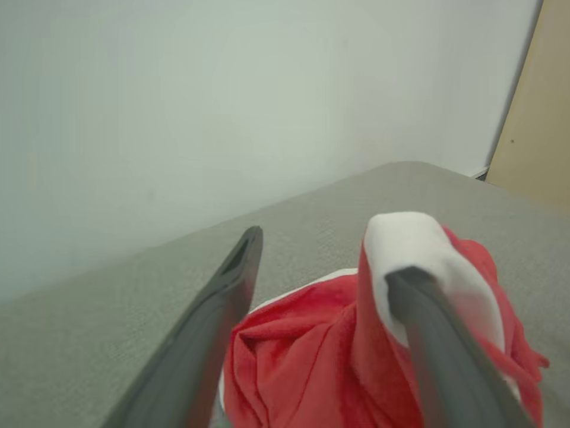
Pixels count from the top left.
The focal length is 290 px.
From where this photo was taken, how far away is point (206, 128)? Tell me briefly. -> Seen from the camera, point (206, 128) lies at a depth of 503 mm.
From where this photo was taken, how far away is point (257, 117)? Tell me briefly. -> Seen from the camera, point (257, 117) lies at a depth of 543 mm.
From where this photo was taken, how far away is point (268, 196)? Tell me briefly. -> Seen from the camera, point (268, 196) lies at a depth of 621 mm.
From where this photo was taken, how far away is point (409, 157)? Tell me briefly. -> Seen from the camera, point (409, 157) lies at a depth of 851 mm.
